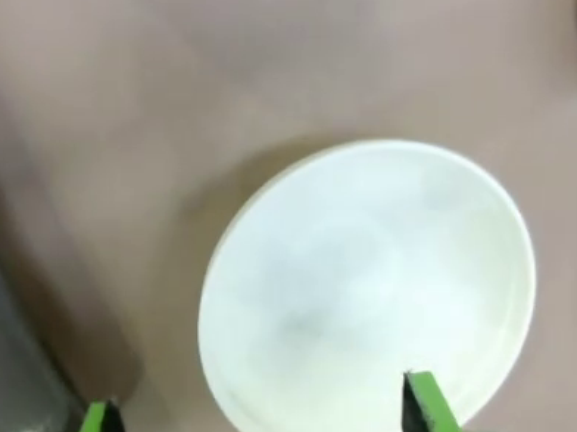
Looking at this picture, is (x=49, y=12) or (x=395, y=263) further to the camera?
(x=395, y=263)

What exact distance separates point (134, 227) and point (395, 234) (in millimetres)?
94

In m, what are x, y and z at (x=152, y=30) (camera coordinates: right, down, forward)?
(-0.046, -0.064, 0.172)

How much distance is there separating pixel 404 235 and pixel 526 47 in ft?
0.32

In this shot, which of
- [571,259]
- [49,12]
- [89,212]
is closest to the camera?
[49,12]

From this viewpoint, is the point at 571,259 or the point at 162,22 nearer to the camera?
the point at 162,22

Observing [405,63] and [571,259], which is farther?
[571,259]

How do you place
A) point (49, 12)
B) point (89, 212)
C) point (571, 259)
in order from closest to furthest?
point (49, 12) → point (89, 212) → point (571, 259)

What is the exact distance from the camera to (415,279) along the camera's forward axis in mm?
195

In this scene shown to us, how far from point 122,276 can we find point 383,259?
96 millimetres

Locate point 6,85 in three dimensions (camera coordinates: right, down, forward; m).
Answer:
(-0.098, -0.046, 0.165)

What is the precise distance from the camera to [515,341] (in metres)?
0.17

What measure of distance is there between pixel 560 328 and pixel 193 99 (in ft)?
0.67

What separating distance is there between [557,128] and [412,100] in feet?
0.24

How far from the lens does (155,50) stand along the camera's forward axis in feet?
0.57

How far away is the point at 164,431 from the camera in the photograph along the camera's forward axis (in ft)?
0.69

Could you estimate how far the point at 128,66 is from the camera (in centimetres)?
17.3

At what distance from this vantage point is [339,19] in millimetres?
184

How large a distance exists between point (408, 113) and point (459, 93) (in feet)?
0.08

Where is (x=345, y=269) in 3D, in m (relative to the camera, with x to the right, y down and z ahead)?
(0.021, 0.019, 0.193)

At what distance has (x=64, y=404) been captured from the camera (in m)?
0.20

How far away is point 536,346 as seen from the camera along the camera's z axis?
24.0 cm

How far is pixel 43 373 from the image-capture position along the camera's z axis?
193mm
